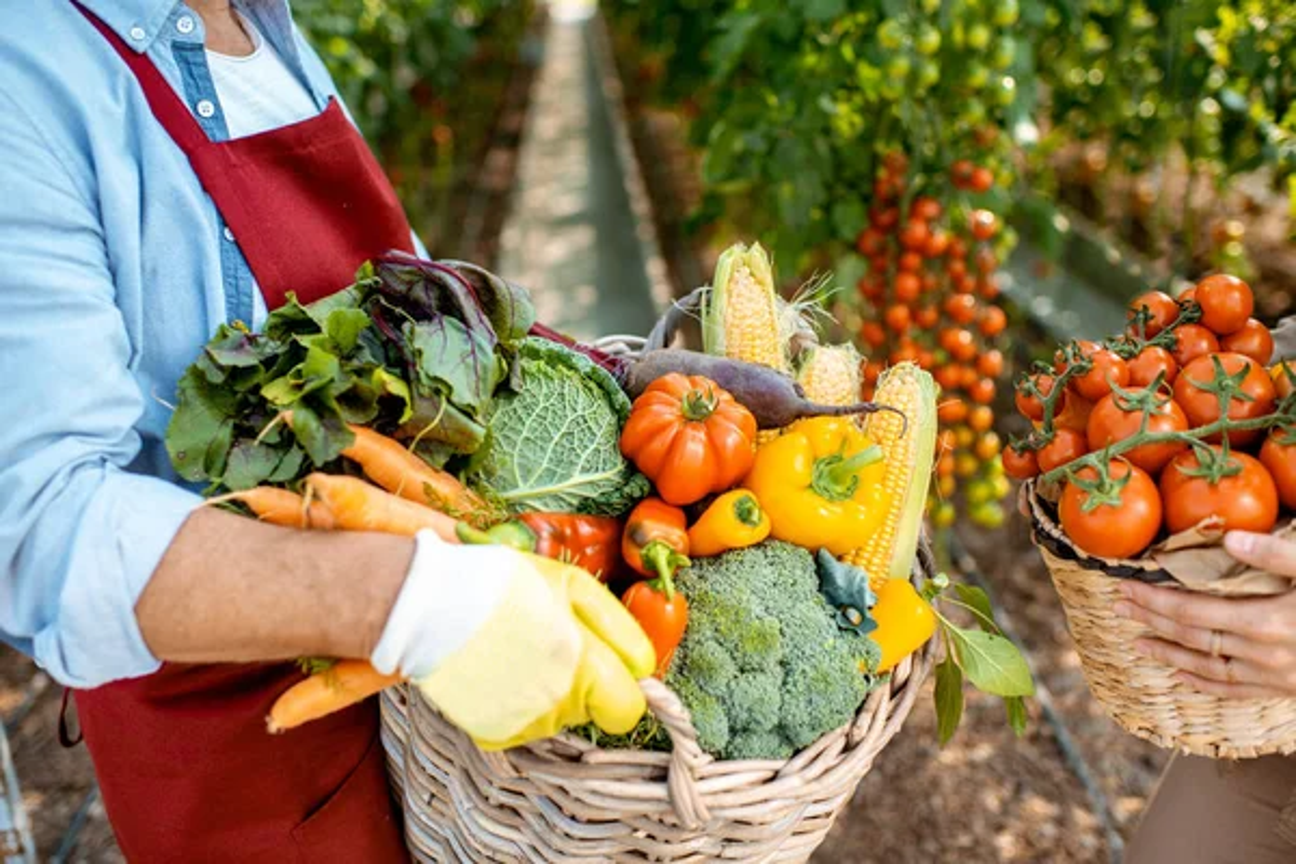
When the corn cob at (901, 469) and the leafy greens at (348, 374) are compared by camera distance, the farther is the corn cob.
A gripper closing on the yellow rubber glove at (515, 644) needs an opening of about 112 mm.
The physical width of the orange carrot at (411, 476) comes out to 27 mm.
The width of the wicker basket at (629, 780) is 312 mm.
